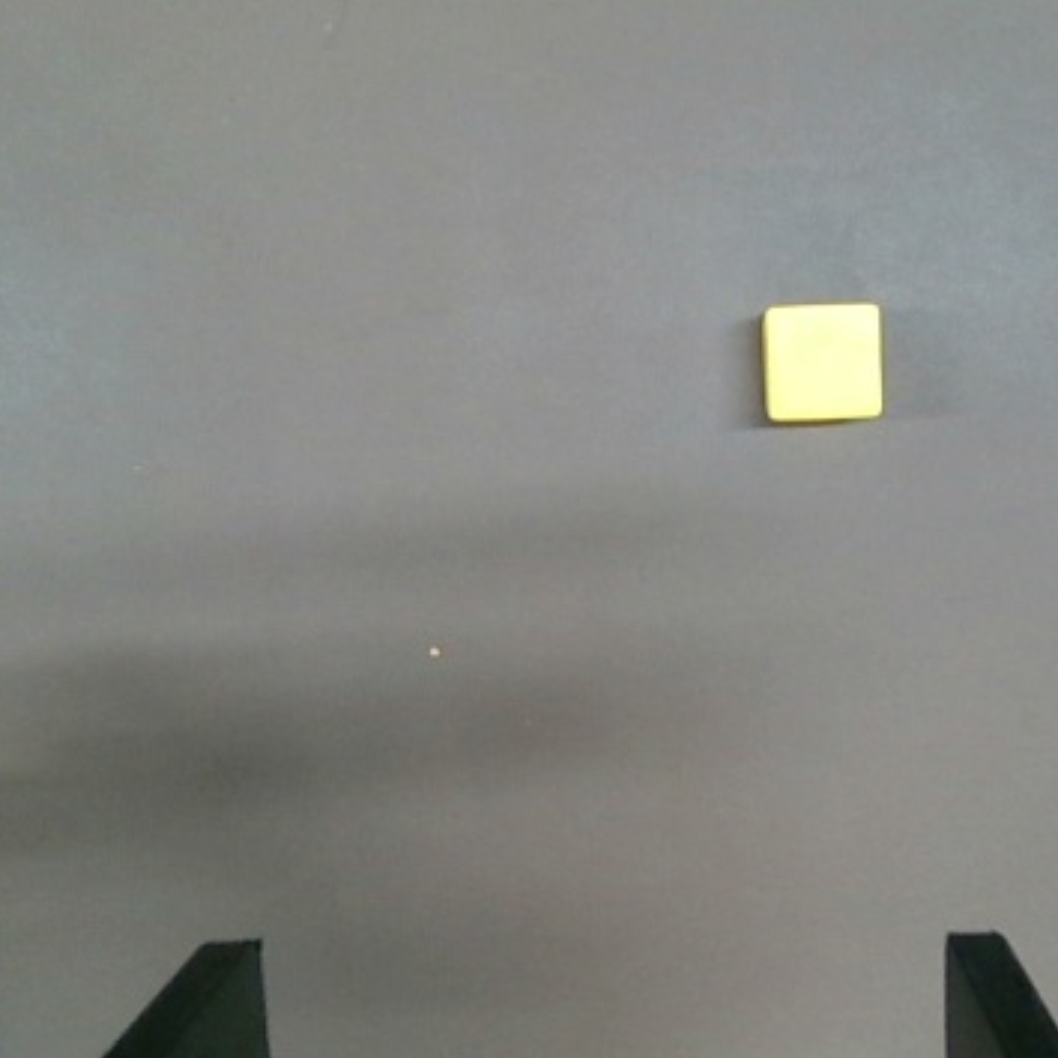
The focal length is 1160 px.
Estimate the camera's range to the yellow block at (820,363). (Unit: meters) Answer in JSON.
Answer:
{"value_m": 0.504}
Test: the yellow block at (820,363) width greater than 0.02 meters? Answer in JSON.
Answer:
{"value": true}
